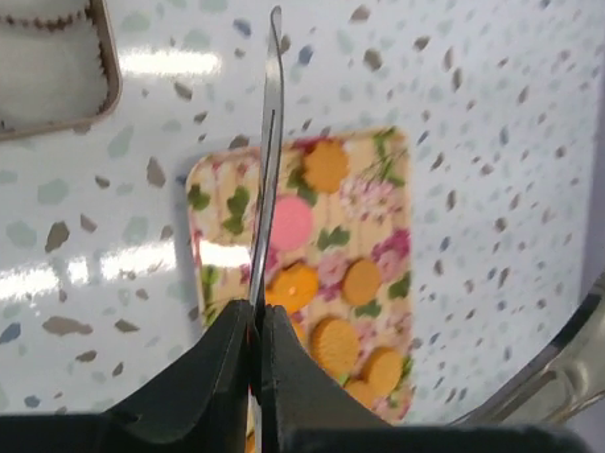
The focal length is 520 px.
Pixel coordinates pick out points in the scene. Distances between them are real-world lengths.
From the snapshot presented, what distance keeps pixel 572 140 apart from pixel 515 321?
0.784 feet

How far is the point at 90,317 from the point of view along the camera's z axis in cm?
33.4

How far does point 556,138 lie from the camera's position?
633 mm

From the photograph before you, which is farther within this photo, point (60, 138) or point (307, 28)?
point (307, 28)

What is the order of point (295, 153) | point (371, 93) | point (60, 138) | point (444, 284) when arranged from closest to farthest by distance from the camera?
point (60, 138)
point (295, 153)
point (371, 93)
point (444, 284)

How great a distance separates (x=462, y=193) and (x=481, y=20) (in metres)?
0.172

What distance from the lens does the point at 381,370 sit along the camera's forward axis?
1.622 ft

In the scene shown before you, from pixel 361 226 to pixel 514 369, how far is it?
36.1 centimetres

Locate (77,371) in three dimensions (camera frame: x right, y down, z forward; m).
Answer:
(-0.150, 0.097, 0.336)

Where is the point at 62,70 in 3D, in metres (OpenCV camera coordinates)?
(-0.133, -0.087, 0.280)

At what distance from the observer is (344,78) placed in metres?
0.424

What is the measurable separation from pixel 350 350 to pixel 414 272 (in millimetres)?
117

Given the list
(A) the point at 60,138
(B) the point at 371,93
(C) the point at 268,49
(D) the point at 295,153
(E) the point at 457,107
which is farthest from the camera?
(E) the point at 457,107

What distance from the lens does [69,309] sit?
0.326m

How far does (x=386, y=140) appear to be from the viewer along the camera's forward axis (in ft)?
1.506

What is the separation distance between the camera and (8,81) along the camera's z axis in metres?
0.265

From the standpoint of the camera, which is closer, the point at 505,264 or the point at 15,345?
the point at 15,345

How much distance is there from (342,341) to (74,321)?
220mm

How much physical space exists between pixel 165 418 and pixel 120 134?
286mm

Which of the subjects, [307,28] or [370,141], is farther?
[370,141]

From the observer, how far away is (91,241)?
1.069 ft

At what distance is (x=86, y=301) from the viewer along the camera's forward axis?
33.1 centimetres

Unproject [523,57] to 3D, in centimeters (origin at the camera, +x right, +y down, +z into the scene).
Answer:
(24.0, -18.4, 56.3)
